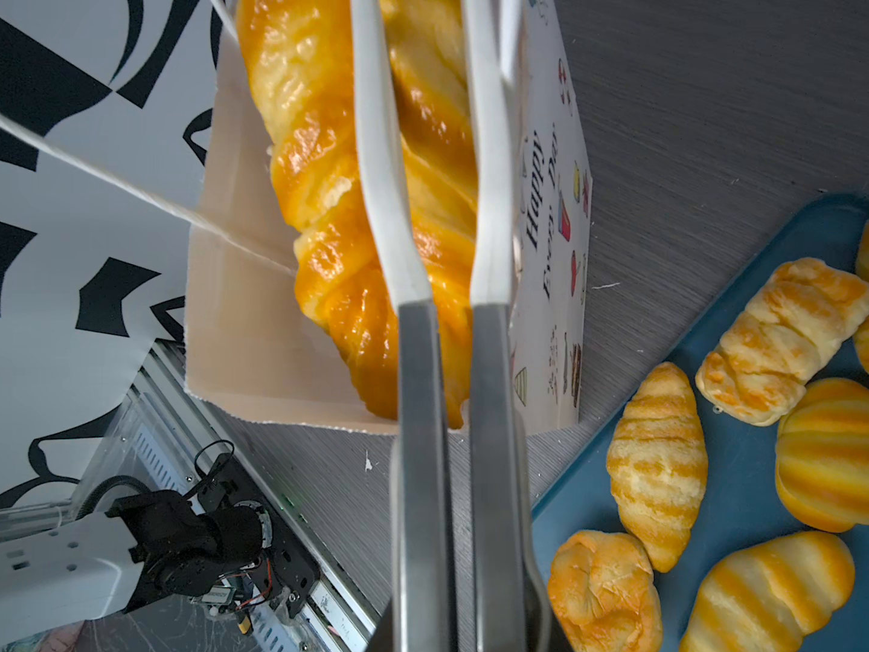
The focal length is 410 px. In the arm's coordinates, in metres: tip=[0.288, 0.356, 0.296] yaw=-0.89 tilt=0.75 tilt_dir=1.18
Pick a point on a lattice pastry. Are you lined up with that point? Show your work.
Lattice pastry: pixel (785, 339)
Spot straight below the gripper: (596, 484)
Error right in the image: about 0.130 m
Error up in the image: about 0.094 m
Image right, in the arm's axes = (cos(yaw), sin(yaw)) = (cos(-0.89), sin(-0.89)) = (0.629, -0.777)
Image up, in the arm's axes = (-sin(yaw), cos(yaw)) = (0.777, 0.629)
Move = error right * image right + error up * image up = 0.130 * (0.629, -0.777) + 0.094 * (0.777, 0.629) = (0.155, -0.042) m
New position = tip + move = (0.288, 0.356) + (0.155, -0.042) = (0.443, 0.314) m
Length of the move = sqrt(0.155^2 + (-0.042)^2) = 0.161 m
Lined up (within 0.02 m)? 0.161 >= 0.02, so no
